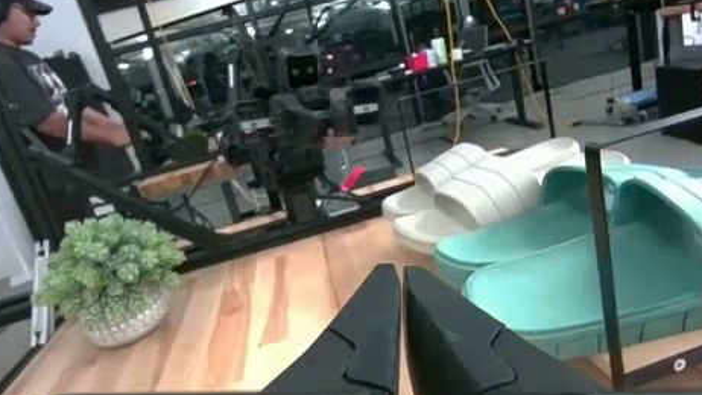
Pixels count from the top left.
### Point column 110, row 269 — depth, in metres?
approximately 0.527 meters

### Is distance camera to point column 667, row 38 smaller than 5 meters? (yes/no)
yes

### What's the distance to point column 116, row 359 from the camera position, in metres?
approximately 0.546 meters

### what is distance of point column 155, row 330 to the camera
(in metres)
approximately 0.590 meters

